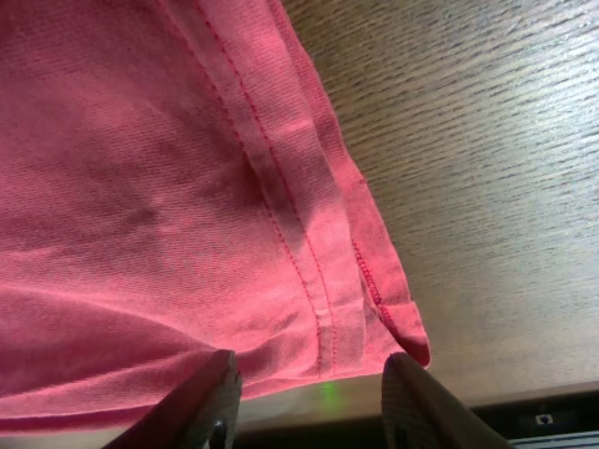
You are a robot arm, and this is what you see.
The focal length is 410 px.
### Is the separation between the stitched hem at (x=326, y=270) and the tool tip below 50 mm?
Yes.

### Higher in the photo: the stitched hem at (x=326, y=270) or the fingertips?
The stitched hem at (x=326, y=270).

